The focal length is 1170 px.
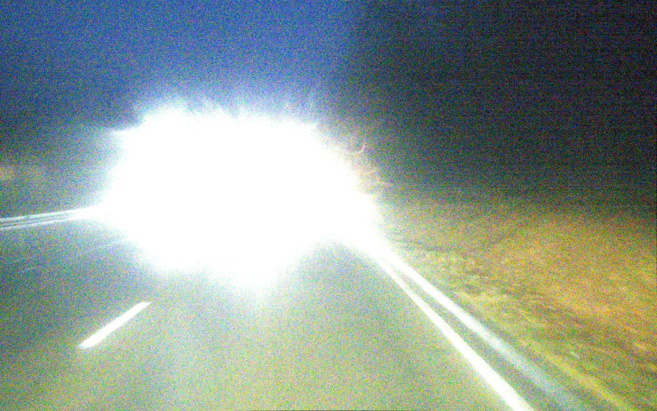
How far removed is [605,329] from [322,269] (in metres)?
9.57

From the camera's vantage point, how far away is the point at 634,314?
1211 cm

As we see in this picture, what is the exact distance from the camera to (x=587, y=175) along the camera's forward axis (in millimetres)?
25877

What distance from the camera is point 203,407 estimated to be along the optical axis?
26.9 ft

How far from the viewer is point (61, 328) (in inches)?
472

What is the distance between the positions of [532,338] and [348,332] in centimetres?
199

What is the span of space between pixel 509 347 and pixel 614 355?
4.61ft

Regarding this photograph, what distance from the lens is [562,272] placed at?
16235 millimetres

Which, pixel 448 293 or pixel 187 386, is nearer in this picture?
pixel 187 386

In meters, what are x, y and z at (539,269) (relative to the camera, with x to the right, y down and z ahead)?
(3.20, 1.02, 17.56)

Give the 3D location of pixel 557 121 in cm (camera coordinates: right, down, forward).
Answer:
(602, -206, 3046)

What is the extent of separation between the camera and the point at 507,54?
38287mm

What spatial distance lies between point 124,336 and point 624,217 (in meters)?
9.51

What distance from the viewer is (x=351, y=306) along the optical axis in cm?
1456

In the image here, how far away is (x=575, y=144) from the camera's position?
2920cm

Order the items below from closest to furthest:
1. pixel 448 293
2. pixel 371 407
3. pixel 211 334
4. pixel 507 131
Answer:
1. pixel 371 407
2. pixel 211 334
3. pixel 448 293
4. pixel 507 131

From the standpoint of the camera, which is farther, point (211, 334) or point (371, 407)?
point (211, 334)

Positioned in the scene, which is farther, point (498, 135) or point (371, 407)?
point (498, 135)

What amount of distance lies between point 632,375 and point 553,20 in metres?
23.9

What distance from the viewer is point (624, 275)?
14.1 m

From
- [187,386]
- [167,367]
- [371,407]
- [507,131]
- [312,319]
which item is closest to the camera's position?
[371,407]

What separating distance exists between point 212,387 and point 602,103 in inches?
748

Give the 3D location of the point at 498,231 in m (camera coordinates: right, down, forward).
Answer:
(3.94, 0.68, 26.89)
